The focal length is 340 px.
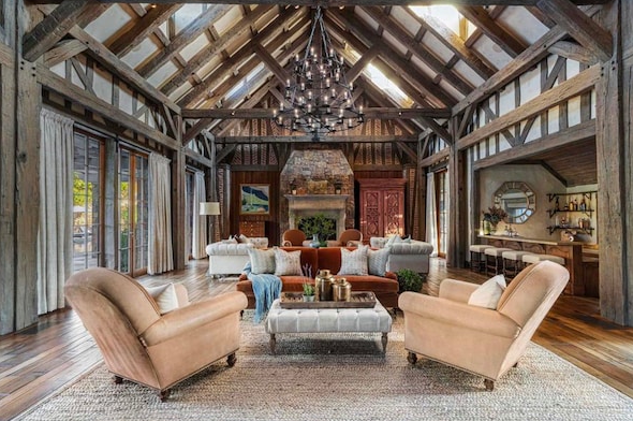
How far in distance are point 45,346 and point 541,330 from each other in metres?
5.07

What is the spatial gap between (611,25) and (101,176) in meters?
7.61

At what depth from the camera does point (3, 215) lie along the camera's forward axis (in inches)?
141

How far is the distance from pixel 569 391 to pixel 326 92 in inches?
199

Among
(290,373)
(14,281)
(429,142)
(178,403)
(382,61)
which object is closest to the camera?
(178,403)

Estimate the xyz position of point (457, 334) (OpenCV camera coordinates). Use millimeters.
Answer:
(1057, 928, 2556)

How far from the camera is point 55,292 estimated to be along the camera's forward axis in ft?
14.8

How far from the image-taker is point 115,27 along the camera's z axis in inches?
205

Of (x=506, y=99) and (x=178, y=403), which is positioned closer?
(x=178, y=403)

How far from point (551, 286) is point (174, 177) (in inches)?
315

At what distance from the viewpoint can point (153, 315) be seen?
227cm

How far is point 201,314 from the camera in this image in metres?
2.52

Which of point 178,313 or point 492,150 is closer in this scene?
point 178,313

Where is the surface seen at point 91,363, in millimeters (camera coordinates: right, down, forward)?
(-1936, 1319, 2973)

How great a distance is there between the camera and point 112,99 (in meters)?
5.87

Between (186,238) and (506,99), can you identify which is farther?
(186,238)

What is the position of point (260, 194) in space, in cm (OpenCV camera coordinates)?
(-205, -56, 1254)

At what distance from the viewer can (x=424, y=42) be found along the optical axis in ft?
23.3

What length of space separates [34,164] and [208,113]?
195 inches

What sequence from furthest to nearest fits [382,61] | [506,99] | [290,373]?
[382,61]
[506,99]
[290,373]

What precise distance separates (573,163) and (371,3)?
18.1 feet

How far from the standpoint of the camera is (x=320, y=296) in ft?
11.0

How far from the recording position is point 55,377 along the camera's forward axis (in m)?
2.70
